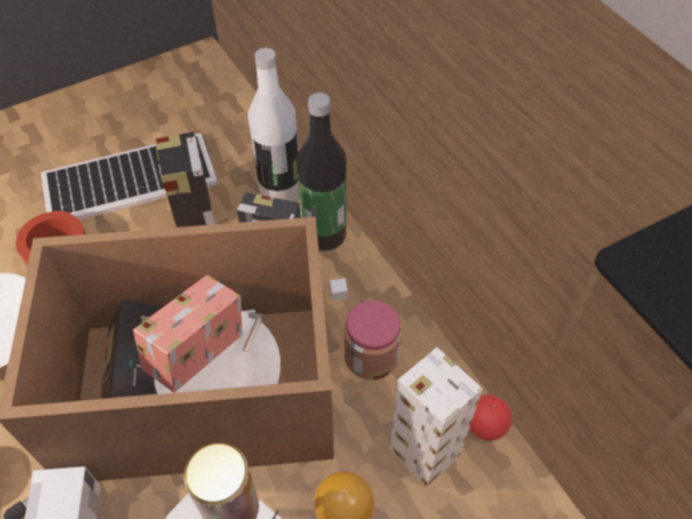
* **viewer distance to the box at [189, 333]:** 89.8cm
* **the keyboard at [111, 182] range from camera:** 128.8cm
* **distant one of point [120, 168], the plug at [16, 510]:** point [120, 168]
